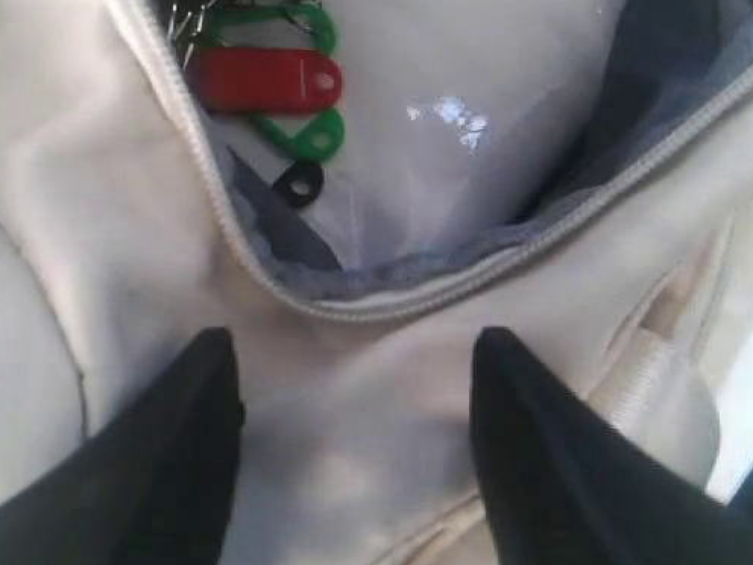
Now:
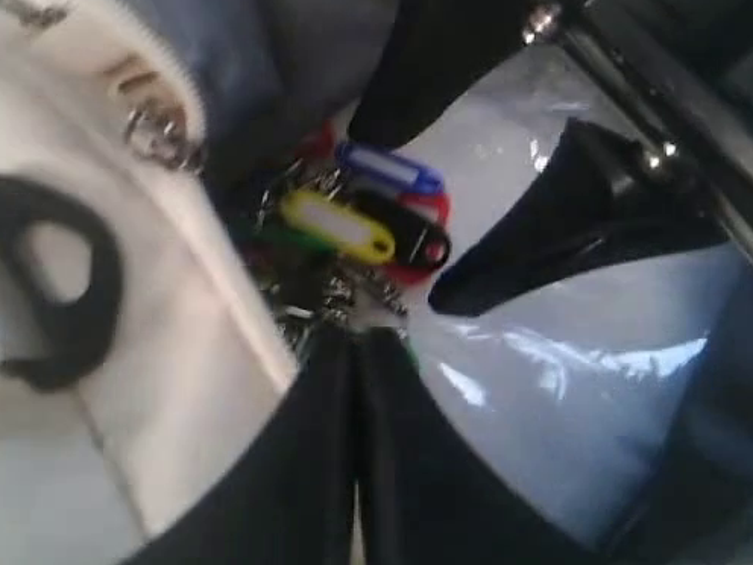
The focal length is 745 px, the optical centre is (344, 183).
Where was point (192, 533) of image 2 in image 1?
on the gripper
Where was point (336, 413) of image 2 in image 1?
on the gripper
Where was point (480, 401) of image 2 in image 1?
[411, 50]
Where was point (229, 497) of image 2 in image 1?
on the gripper
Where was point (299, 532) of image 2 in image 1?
on the gripper
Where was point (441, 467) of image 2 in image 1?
on the gripper
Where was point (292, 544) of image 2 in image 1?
on the gripper
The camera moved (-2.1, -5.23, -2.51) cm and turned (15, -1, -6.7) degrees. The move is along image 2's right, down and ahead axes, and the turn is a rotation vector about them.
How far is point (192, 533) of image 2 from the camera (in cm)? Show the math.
Same point in image 1: it moves with the camera, so can't triangulate
Depth by eye ≈ 6.6 cm
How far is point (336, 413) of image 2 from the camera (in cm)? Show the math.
Same point in image 1: it moves with the camera, so can't triangulate
Depth by eye ≈ 8.9 cm
